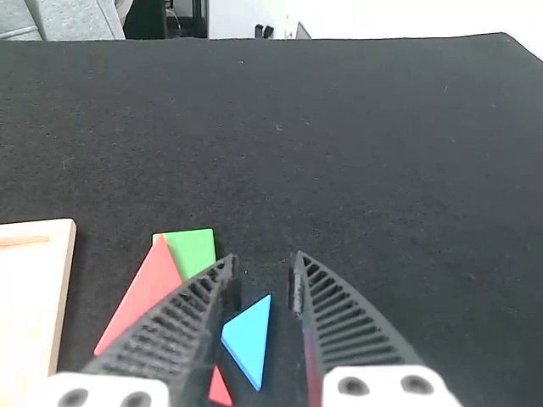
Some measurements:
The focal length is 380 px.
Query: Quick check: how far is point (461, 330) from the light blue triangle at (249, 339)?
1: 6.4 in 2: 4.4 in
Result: 2
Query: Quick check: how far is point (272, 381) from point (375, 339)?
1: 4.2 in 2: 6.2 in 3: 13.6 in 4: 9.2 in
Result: 1
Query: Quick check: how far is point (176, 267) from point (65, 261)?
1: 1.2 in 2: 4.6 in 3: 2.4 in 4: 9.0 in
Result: 3
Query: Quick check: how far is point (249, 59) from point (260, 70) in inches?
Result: 0.8 in
